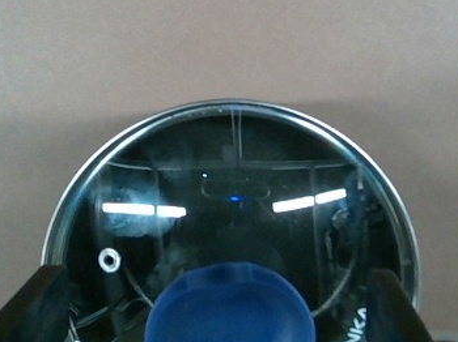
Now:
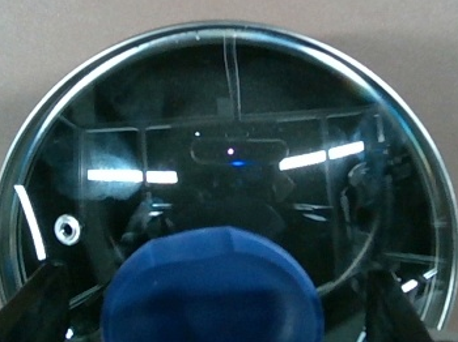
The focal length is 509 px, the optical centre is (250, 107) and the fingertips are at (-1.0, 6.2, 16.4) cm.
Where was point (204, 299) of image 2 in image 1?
[222, 318]
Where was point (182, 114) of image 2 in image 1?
[193, 158]
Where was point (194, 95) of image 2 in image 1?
[203, 144]
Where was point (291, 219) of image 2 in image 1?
[285, 254]
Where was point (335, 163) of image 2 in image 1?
[321, 208]
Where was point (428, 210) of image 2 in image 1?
[396, 251]
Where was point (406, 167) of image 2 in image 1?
[379, 214]
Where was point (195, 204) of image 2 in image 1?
[211, 241]
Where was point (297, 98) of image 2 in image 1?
[290, 151]
